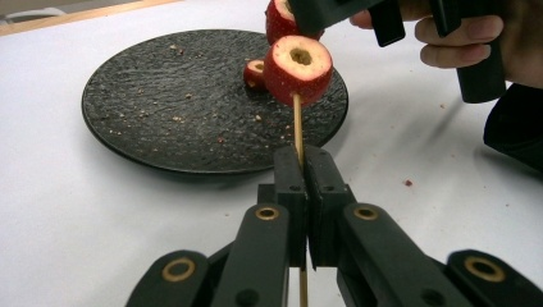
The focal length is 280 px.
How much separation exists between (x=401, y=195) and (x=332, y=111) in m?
0.079

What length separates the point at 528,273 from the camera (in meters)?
0.156

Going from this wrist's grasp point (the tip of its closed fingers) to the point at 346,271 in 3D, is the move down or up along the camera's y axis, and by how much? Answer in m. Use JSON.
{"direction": "down", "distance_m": 0.024}

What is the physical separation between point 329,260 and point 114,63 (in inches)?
9.70

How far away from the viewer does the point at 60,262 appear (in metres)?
0.142

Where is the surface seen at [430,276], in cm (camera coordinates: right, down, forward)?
(2.9, 2.2, 5.0)

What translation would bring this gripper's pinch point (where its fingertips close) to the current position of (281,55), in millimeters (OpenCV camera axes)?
(-6, -50, 6)

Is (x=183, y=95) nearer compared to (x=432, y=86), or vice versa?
(x=183, y=95)

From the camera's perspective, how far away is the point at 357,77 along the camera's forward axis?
302 mm

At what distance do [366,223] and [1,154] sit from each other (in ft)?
0.794

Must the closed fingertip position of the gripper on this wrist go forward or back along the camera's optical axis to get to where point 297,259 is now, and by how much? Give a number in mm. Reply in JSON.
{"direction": "back", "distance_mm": 36}

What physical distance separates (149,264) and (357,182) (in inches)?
5.56

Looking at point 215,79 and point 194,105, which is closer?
point 194,105

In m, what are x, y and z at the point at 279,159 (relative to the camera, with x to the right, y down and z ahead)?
(0.003, 0.002, 0.097)

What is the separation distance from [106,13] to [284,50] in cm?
37.7

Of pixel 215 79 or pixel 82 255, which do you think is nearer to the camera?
pixel 82 255

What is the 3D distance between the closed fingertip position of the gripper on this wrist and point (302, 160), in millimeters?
15

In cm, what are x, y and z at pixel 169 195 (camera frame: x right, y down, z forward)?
(-6.5, 2.6, 17.6)

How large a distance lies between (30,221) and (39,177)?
35 millimetres

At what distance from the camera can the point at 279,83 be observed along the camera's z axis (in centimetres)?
12.3

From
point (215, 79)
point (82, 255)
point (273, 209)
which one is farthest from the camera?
point (215, 79)

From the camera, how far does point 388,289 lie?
0.161 ft

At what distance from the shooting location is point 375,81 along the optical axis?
0.299 meters

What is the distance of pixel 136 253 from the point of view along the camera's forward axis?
14.9 cm

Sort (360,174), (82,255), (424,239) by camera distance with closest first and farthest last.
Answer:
(82,255)
(424,239)
(360,174)

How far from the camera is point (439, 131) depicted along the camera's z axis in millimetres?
245

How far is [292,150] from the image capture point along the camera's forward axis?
0.104 meters
